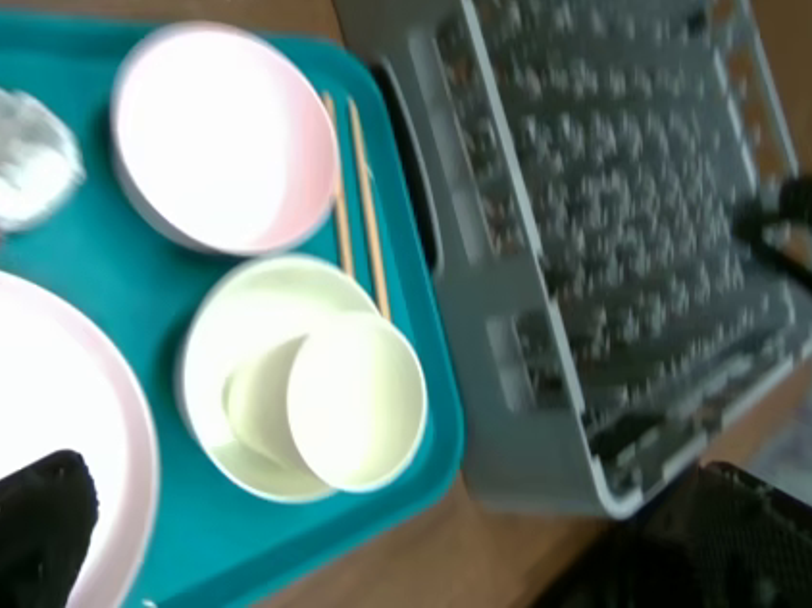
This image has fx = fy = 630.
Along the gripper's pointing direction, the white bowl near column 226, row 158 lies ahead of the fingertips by 27.9 centimetres.
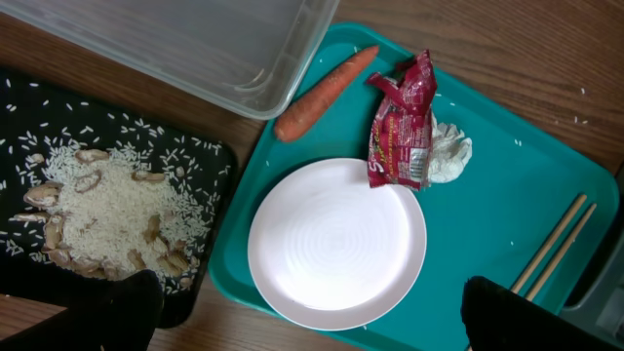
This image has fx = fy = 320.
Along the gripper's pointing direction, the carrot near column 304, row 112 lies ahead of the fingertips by 21.8 centimetres.
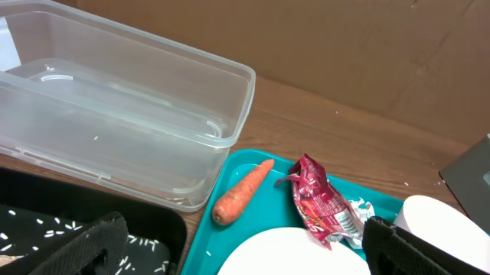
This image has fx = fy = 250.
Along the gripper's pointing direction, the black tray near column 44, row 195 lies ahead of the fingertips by 9.7 centimetres.
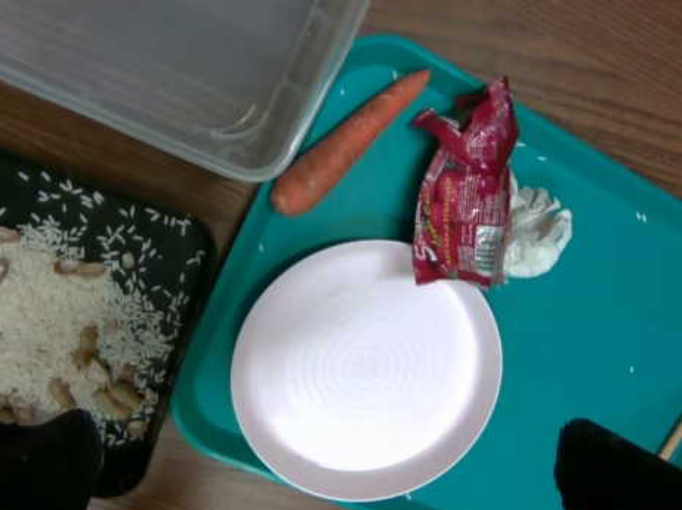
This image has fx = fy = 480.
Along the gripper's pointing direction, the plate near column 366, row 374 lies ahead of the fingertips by 20.0 centimetres.
